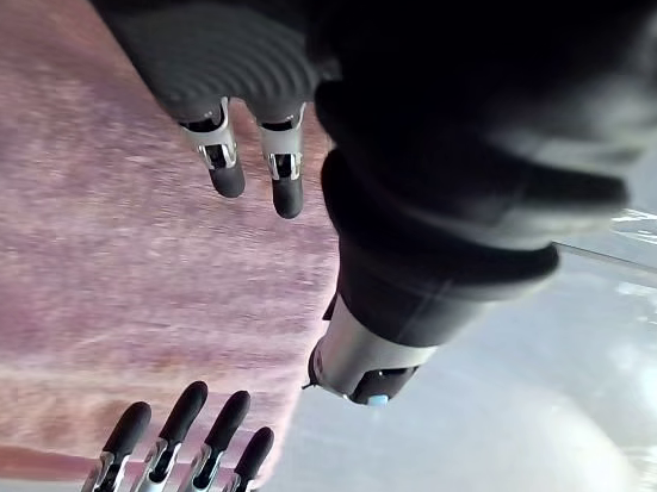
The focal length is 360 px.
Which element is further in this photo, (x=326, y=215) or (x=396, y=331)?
(x=326, y=215)

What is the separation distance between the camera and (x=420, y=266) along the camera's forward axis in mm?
63

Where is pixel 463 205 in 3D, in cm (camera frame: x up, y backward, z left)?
(0.6, -5.3, -2.0)

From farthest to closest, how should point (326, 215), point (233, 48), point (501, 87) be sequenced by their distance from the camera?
point (326, 215) > point (233, 48) > point (501, 87)

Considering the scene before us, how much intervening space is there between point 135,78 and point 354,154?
105mm

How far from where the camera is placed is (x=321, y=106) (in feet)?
0.221

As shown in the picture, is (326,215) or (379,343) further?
(326,215)

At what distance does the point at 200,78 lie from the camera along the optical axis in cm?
7.9

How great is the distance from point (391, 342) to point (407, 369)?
21mm

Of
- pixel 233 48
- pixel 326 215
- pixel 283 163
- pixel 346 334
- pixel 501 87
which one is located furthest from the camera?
pixel 326 215

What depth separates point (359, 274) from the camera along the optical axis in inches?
2.88

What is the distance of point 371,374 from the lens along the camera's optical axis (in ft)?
0.335

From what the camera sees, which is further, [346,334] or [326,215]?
[326,215]

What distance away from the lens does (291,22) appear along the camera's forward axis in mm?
62

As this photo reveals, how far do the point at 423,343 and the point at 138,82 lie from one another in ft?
0.421

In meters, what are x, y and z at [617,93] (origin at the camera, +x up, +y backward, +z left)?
(0.020, -0.049, -0.039)

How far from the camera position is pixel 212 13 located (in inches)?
2.46

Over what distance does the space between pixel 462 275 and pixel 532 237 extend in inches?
0.51

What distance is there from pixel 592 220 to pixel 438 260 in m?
0.026

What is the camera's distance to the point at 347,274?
7.9 cm

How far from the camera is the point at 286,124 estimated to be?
116 millimetres

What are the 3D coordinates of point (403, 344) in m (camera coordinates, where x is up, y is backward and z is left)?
(-0.024, -0.085, -0.018)
